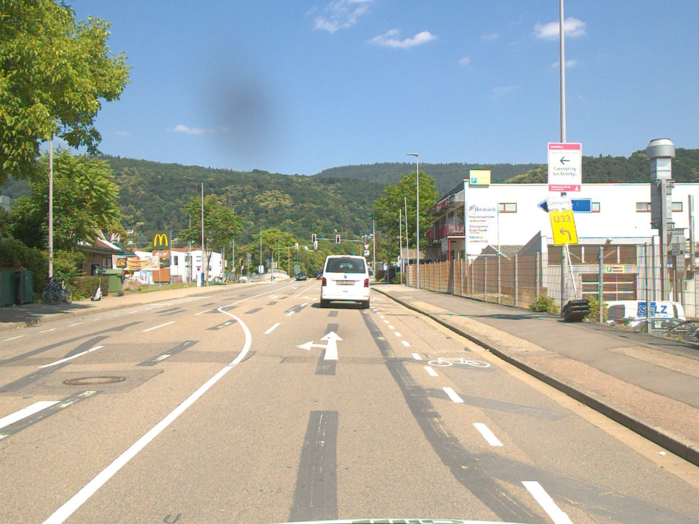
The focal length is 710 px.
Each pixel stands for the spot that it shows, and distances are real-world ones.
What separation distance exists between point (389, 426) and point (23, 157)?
14464 millimetres

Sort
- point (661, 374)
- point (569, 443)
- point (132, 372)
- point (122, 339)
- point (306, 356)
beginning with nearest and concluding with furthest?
point (569, 443) → point (661, 374) → point (132, 372) → point (306, 356) → point (122, 339)

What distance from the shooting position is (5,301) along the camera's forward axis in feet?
86.6

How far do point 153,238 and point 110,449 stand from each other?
186ft

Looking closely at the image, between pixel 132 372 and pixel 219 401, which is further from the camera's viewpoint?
pixel 132 372

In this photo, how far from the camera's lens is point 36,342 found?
672 inches

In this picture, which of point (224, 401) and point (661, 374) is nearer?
point (224, 401)

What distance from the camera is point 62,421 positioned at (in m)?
7.39

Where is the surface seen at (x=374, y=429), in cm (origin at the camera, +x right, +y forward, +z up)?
(25, 713, -161)

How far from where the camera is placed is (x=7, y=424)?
730 centimetres

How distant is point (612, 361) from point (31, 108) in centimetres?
1523

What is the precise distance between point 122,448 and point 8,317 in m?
20.9

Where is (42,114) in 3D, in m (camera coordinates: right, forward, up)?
(-7.81, 18.18, 3.58)

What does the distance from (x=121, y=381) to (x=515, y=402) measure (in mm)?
5466

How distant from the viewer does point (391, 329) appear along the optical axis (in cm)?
1903

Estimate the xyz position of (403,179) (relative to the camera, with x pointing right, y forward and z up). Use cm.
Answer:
(565, 7393, 828)

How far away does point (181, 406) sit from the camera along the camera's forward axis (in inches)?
323

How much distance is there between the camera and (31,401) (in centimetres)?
858

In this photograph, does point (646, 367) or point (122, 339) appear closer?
point (646, 367)

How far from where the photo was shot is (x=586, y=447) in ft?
21.1

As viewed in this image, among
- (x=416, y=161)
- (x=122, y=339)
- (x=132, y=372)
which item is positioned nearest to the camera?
(x=132, y=372)

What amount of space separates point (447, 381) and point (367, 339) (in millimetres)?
6181

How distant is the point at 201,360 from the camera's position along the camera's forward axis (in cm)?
1239
